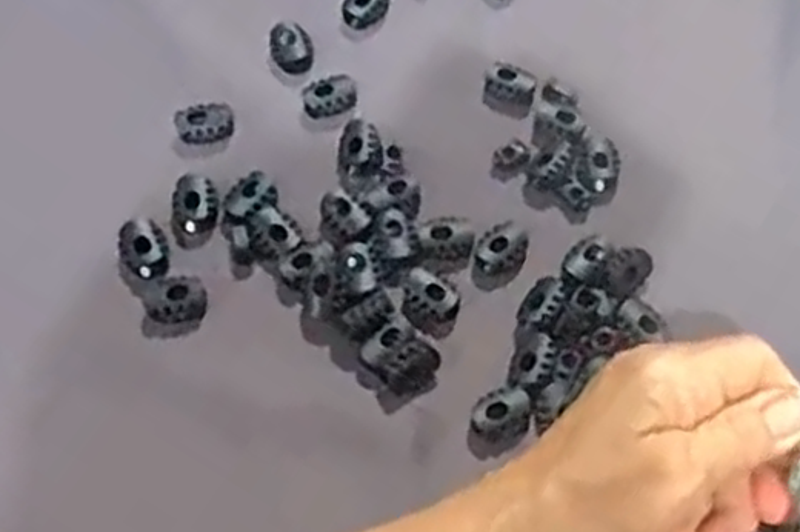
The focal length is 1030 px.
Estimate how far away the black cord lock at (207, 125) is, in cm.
41.4
